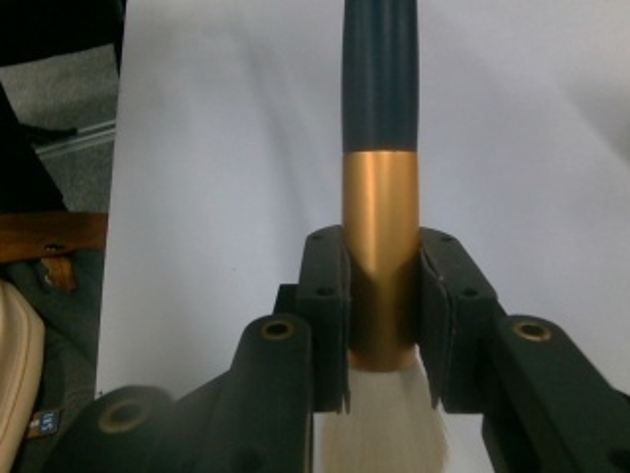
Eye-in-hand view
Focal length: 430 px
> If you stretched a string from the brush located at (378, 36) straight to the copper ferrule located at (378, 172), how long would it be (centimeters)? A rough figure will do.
2
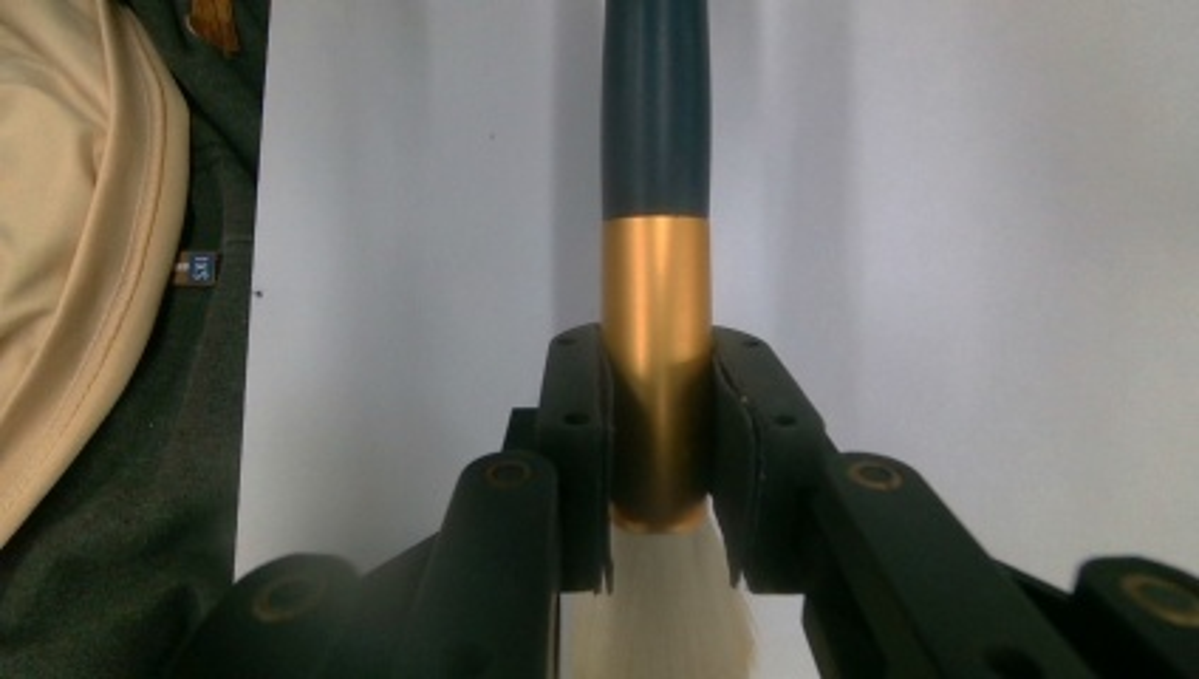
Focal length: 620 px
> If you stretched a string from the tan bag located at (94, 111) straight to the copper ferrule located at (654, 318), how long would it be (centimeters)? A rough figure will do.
25
